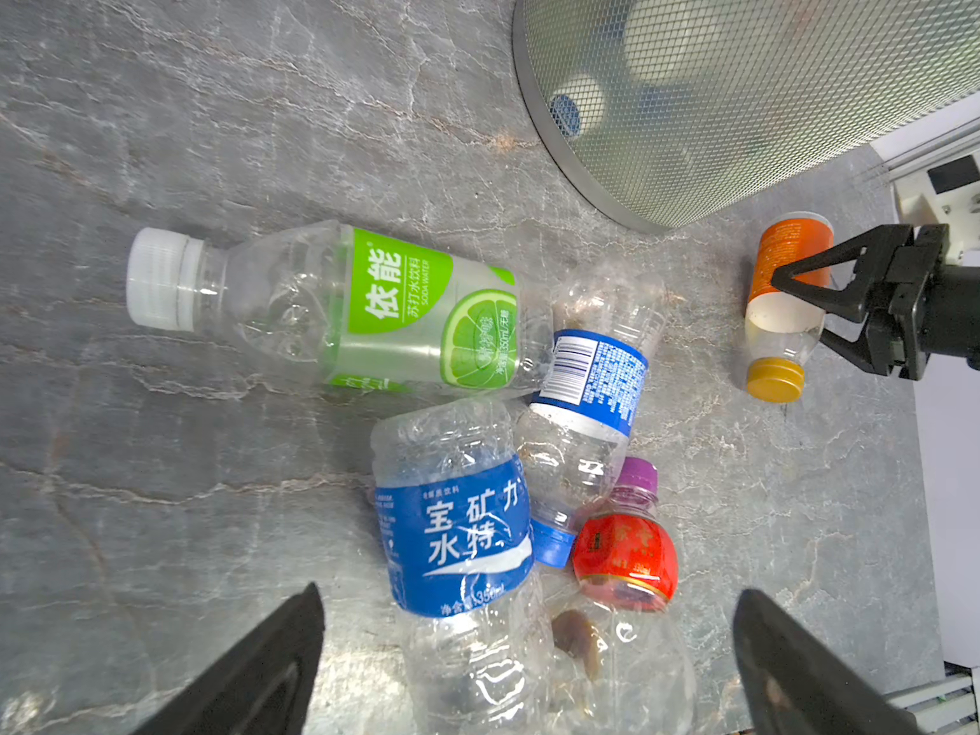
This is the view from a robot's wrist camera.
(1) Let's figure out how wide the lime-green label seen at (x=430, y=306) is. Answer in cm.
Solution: 7.2 cm
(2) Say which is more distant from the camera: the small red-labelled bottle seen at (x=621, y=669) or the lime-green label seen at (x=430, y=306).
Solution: the small red-labelled bottle
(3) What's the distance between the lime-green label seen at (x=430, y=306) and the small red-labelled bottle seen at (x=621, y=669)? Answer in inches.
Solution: 7.3 in
